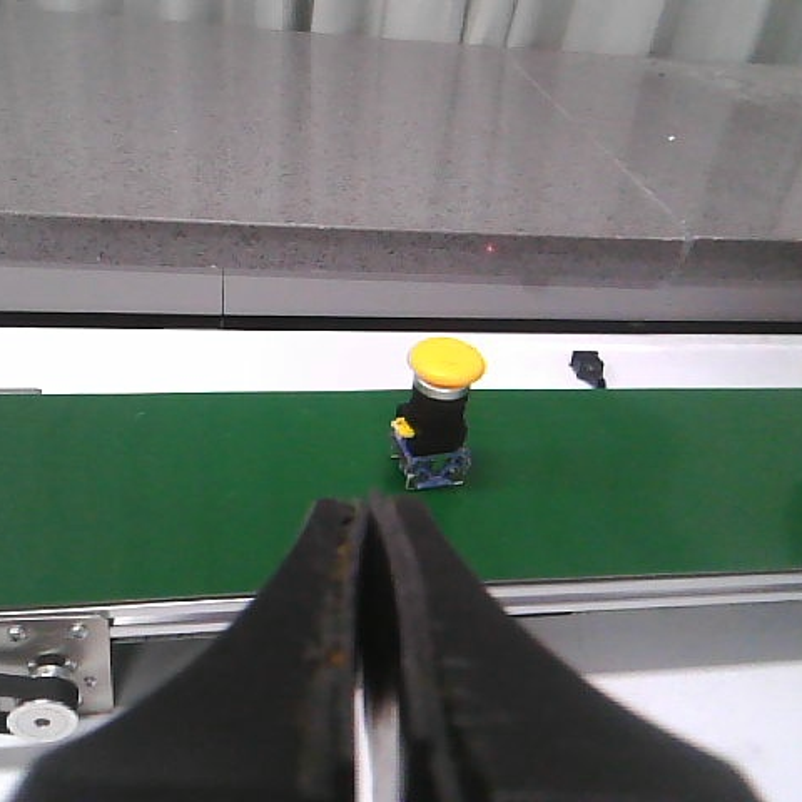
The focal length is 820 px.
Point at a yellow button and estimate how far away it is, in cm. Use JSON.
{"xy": [448, 363], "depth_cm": 39.6}
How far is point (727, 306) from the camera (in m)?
0.717
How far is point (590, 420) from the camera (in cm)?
48.1
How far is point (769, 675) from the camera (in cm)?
42.4
